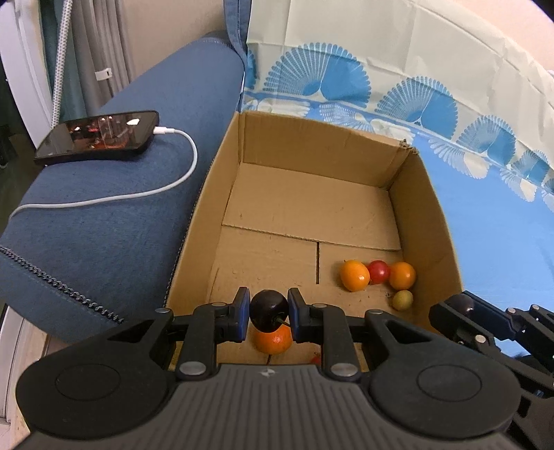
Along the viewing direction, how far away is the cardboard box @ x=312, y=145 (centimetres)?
37.9 centimeters

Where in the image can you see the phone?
x=99, y=137

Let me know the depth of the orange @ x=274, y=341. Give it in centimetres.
23.9 centimeters

